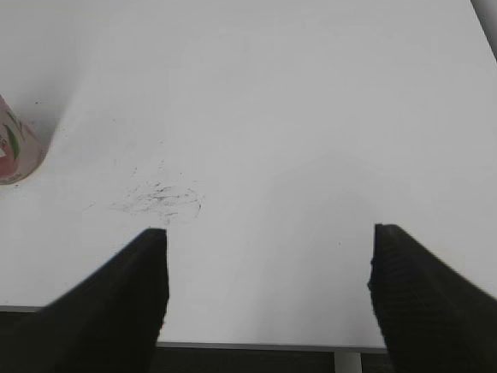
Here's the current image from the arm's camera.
> Left of the end effector or right of it, where's the bottle near 21,151?
Left, that's it.
> What's the remaining forward stroke to the bottle near 21,151 (centimetres)?
The bottle near 21,151: 28.0 cm.
